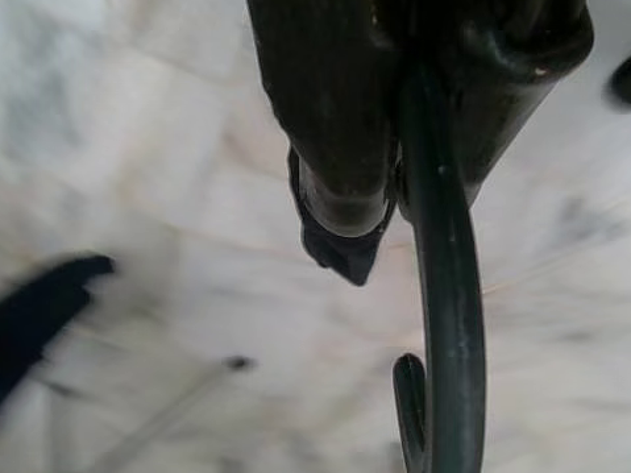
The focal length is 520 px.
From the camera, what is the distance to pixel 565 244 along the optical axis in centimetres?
81.1

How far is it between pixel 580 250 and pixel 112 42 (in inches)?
31.33

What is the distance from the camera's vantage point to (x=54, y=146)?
36.74 inches

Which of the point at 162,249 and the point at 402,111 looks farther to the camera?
the point at 162,249

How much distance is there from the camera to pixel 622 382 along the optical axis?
0.888 meters

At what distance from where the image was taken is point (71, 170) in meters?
0.941

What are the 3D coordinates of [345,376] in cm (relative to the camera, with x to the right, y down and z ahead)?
(5.8, 26.4, 98.9)

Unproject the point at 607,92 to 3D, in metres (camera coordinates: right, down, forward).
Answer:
(0.400, -0.197, 0.711)

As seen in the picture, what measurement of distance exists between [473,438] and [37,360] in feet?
2.980

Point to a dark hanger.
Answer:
[443,340]

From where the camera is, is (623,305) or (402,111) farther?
(623,305)

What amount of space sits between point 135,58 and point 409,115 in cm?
88.0

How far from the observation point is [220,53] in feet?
2.675

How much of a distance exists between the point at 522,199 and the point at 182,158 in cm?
54.6

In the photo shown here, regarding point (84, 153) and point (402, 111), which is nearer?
point (402, 111)

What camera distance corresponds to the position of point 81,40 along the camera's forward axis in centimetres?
86.0

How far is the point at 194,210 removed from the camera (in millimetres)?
920

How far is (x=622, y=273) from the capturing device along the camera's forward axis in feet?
2.675
